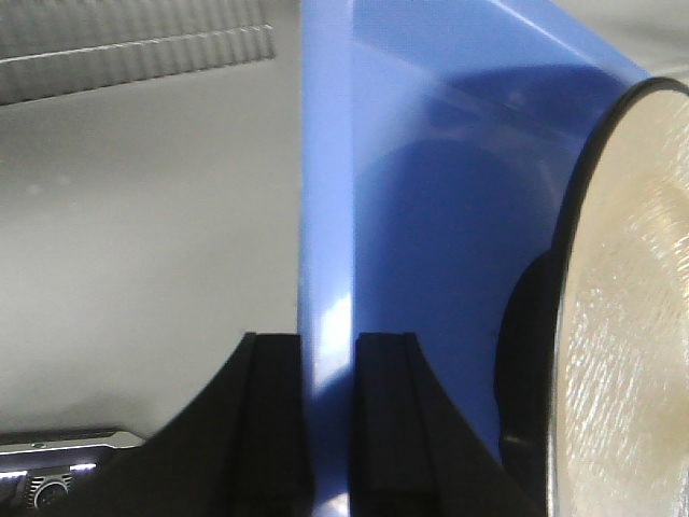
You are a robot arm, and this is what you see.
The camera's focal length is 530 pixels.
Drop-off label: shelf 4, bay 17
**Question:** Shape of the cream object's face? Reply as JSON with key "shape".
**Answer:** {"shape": "round"}

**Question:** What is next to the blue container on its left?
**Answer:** A smooth grey surface

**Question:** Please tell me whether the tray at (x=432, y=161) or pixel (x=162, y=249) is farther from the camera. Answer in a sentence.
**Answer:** Given the tray at (x=432, y=161) and pixel (x=162, y=249), the farther one from the lens is pixel (x=162, y=249).

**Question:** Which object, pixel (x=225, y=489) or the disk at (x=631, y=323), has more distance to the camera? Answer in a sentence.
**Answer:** Between pixel (x=225, y=489) and the disk at (x=631, y=323), the more distant from the lens is the disk at (x=631, y=323).

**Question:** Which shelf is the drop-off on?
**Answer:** Shelf 4

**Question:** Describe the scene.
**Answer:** A close-up view shows a blue plastic container with a smooth grey surface to its left. A cream-faced object with a black rim is at the right, and dark gripper fingers reach in from the bottom. Part of a silver-edged device with small bright lights shows in the lower left corner.

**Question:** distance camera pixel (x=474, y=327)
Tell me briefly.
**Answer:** The photo places pixel (x=474, y=327) at a depth of 0.206 m.

